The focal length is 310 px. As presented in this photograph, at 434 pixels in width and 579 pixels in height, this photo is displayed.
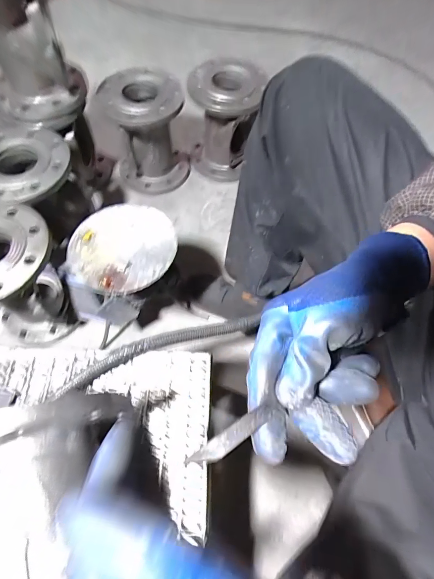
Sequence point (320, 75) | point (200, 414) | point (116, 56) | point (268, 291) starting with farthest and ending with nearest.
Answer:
1. point (116, 56)
2. point (268, 291)
3. point (200, 414)
4. point (320, 75)

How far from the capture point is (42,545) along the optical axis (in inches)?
9.37

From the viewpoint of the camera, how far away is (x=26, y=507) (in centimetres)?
25.0

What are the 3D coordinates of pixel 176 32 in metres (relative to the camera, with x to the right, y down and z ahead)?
(-0.145, -0.918, 1.121)

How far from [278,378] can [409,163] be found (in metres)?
0.29

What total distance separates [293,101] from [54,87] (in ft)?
1.83

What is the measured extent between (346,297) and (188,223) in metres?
0.66

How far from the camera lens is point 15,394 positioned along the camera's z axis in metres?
0.43

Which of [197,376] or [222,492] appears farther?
[222,492]

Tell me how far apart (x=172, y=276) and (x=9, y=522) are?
44.0 centimetres

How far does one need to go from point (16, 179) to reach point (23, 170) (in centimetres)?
4.1

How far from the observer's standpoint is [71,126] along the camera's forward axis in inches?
27.71

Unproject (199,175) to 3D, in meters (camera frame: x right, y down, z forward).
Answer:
(-0.050, -0.331, 0.908)

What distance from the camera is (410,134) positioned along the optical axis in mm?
341

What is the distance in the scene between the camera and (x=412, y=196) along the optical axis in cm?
26.8

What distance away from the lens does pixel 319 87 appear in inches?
13.84

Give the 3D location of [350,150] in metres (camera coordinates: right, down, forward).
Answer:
(0.154, -0.160, 0.362)

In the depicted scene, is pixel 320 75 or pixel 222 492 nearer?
pixel 320 75

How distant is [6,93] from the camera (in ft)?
2.11

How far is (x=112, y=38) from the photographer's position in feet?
3.77

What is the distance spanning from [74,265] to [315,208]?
36.0 cm

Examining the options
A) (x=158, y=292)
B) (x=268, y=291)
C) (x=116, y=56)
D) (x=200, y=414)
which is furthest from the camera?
(x=116, y=56)

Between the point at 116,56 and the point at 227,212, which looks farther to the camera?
the point at 116,56
